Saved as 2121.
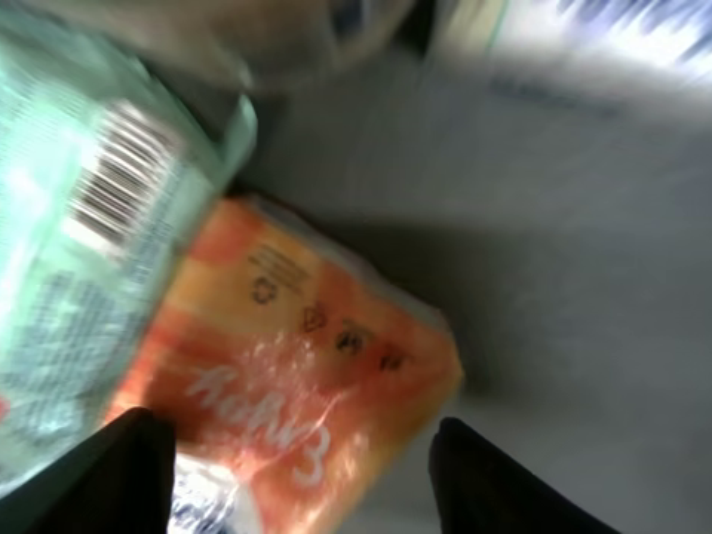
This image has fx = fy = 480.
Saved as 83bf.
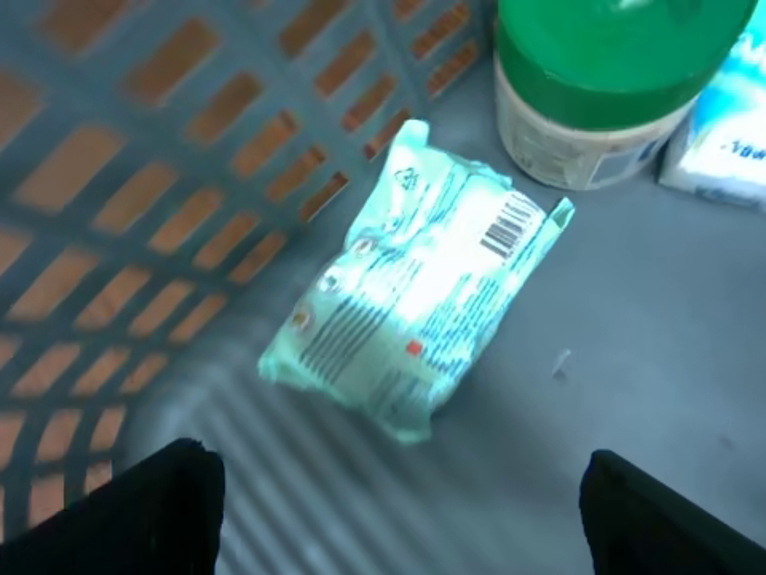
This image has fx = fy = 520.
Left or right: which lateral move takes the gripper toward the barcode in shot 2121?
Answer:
Left
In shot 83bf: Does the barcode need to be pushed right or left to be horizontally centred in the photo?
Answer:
Left
